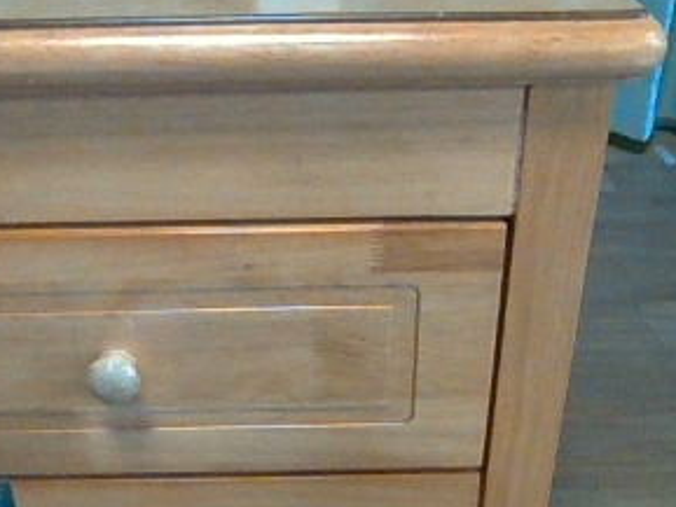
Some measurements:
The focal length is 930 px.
Q: what is distance between the surface at <670, 148> and the cabinet located at <567, 311>
Give it in millimeters. A rough figure will do. Digits only.
A: 1216
Q: Checking: how far is the surface at <630, 407> from my camera right now, in millimeters? A rough figure will do. Digits only.
A: 949
Q: Next: depth of the surface at <520, 501> minus depth of the surface at <118, 87>. Give it in millimeters. A rough figure will do. Digits only.
A: 129
